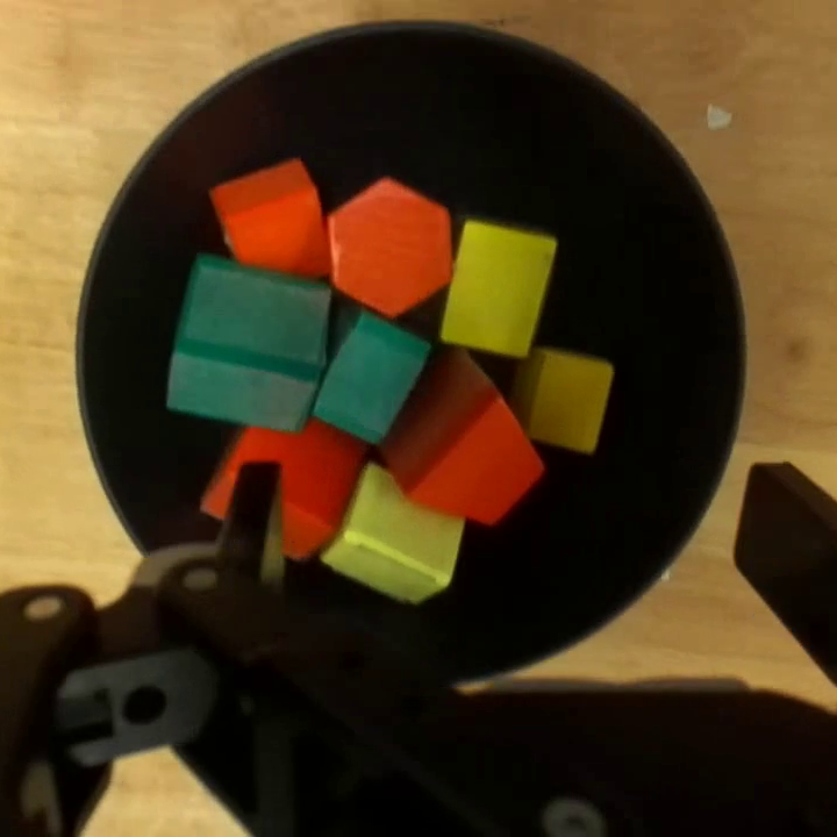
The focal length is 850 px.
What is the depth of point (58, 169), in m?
0.28
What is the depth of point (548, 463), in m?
0.27
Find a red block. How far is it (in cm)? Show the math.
Pixel: (459, 451)
Edge pixels: (411, 398), (515, 502)
Span in pixels = √((515 − 411)² + (502 − 398)²) = 147 px
Actual span ≈ 4.4 cm
Distance from the camera = focal length × actual span / span in pixels = 850 × 4.4 / 147 = 25.4 cm
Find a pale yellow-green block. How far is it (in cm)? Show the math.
Pixel: (506, 257)
Edge pixels: (485, 350), (511, 228)
Span in pixels = √((511 − 485)² + (350 − 228)²) = 125 px
Actual span ≈ 3.5 cm
Distance from the camera = focal length × actual span / span in pixels = 850 × 3.5 / 125 = 23.8 cm
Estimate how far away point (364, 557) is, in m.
0.25
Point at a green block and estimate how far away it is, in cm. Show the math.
Pixel: (252, 321)
Edge pixels: (235, 423), (266, 271)
Span in pixels = √((266 − 235)² + (423 − 271)²) = 155 px
Actual span ≈ 4.4 cm
Distance from the camera = focal length × actual span / span in pixels = 850 × 4.4 / 155 = 24.1 cm
